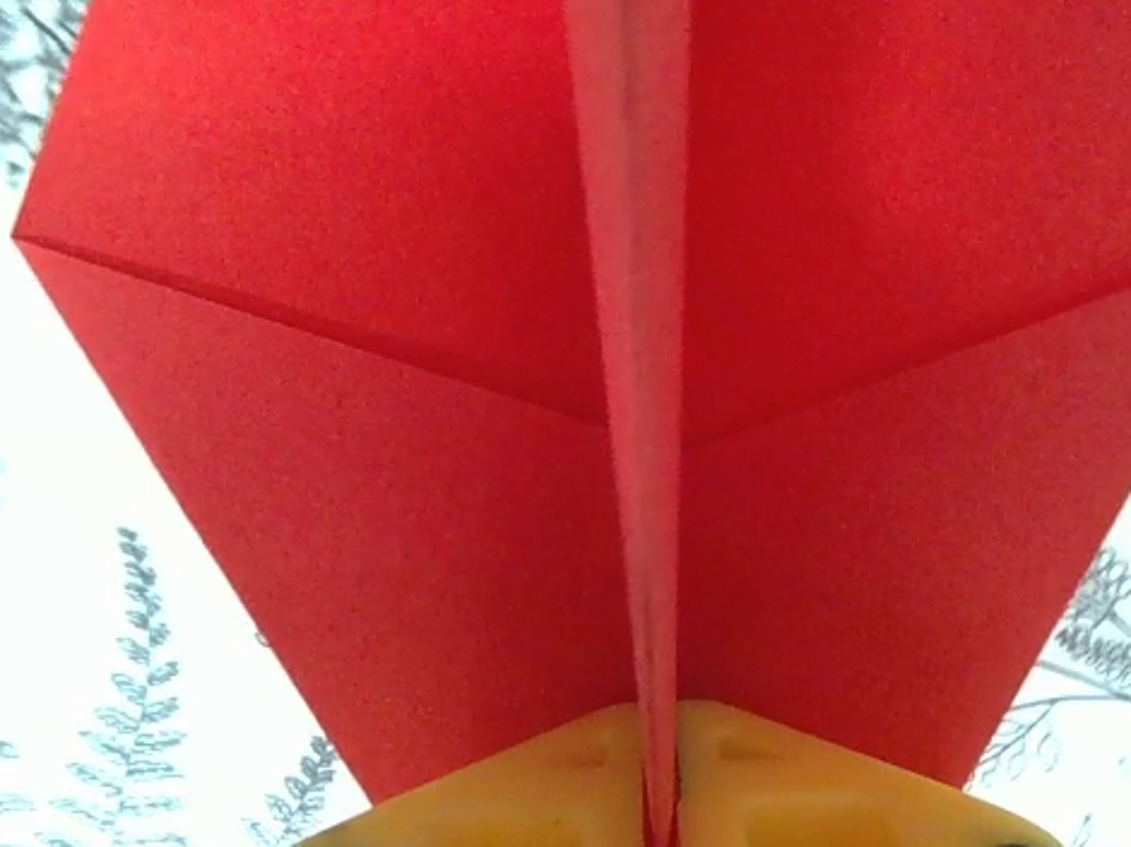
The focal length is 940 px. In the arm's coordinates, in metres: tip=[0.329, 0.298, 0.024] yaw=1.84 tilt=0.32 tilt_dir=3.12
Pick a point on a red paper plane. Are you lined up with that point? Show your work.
Red paper plane: at (886, 268)
Where the gripper would land: (653, 695)
Error right in the picture ~ 0.022 m
Error up in the picture ~ 0.046 m
Picture right, in the arm's axes = (cos(yaw), sin(yaw)) = (cos(1.84), sin(1.84)) = (-0.266, 0.964)
Picture up, in the arm's axes = (-sin(yaw), cos(yaw)) = (-0.964, -0.266)
Move = error right * picture right + error up * picture up = 0.022 * (-0.266, 0.964) + 0.046 * (-0.964, -0.266) = (-0.050, 0.009) m
Target = tip + move = (0.329, 0.298) + (-0.050, 0.009) = (0.279, 0.307) m
Distance to move = sqrt((-0.050)**2 + 0.009**2) = 0.051 m
Lined up (within 0.02 m)? 0.051 >= 0.02, so no
